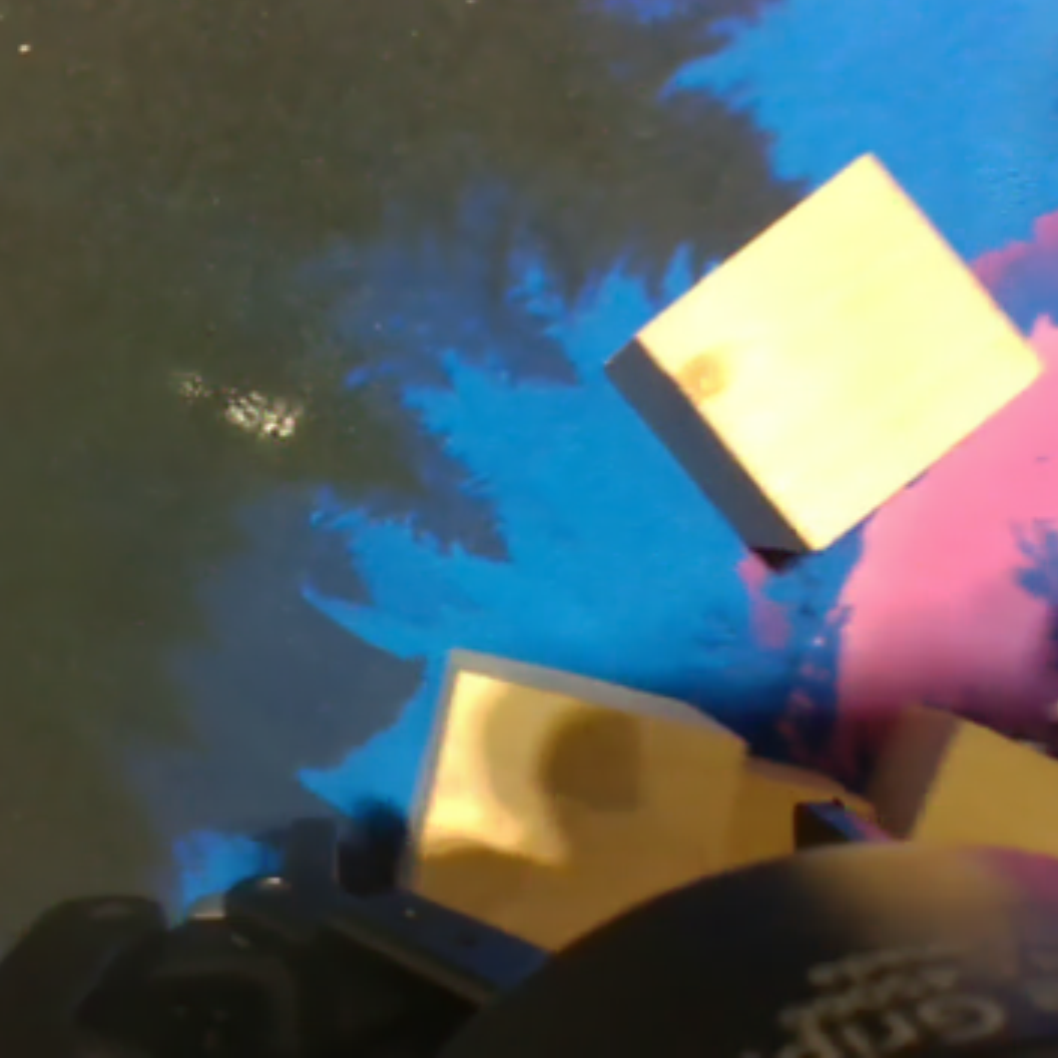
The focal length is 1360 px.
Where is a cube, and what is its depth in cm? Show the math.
Location: (828, 365)
Edge pixels: (736, 257), (913, 477)
Apparent size = sqrt((913 - 736)**2 + (477 - 257)**2) = 282 px
Physical size ~ 4.9 cm
Distance from the camera = focal length * physical size / apparent size = 1360 * 4.9 / 282 = 23.6 cm
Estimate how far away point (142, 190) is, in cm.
28.9
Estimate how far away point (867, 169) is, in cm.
23.6
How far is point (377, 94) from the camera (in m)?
0.288
